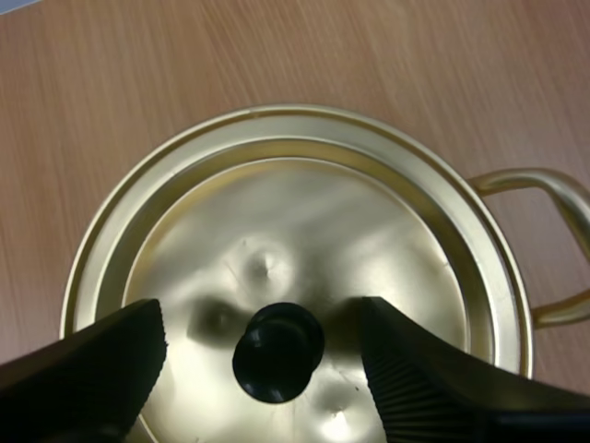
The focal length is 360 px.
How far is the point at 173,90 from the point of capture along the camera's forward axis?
0.745 ft

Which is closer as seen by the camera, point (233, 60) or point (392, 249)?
point (392, 249)

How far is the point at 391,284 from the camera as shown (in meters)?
0.143

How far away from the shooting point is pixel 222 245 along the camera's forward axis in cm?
14.6

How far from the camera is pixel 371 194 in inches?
5.76

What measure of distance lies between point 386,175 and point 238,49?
143 mm

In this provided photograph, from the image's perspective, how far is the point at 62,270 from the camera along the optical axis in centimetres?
22.6

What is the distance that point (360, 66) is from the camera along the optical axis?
21.4cm

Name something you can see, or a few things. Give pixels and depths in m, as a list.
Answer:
- lid (369, 239): 0.145 m

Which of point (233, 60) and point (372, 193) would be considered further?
point (233, 60)

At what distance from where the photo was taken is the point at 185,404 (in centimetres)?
15.1

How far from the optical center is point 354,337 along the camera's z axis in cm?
13.9

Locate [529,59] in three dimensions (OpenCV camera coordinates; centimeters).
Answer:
(13.0, -9.2, 20.1)

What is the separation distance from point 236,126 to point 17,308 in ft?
0.659

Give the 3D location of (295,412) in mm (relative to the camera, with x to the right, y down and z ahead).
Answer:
(-2, 77, 144)

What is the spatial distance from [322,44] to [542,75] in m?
0.127

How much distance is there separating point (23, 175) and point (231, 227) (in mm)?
181
